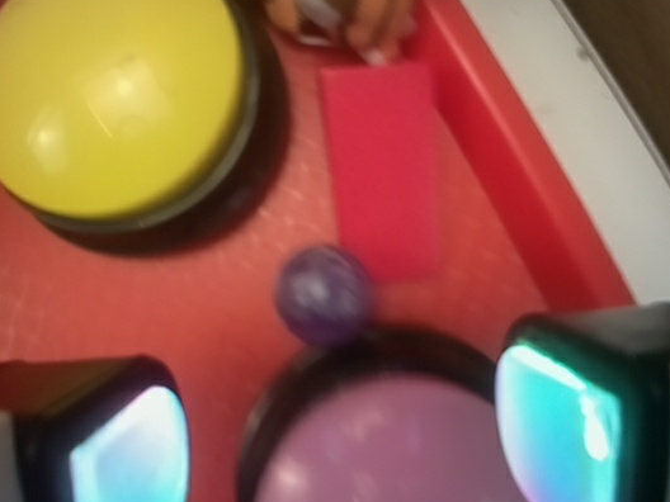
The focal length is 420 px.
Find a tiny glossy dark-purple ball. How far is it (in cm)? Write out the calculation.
Location: (324, 292)
Endpoints: (288, 259), (359, 331)
Span in pixels = √((359 − 288)² + (331 − 259)²) = 101 px
True span ≈ 2.6 cm
Depth = focal length × true span / span in pixels = 420 × 2.6 / 101 = 10.8 cm
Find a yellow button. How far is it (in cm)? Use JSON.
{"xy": [104, 79], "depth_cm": 9.2}
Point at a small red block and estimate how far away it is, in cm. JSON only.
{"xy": [377, 164], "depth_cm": 11.4}
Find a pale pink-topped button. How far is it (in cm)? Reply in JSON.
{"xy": [383, 460], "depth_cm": 9.3}
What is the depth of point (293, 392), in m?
0.106
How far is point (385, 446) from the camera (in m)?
0.093
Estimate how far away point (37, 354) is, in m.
0.122
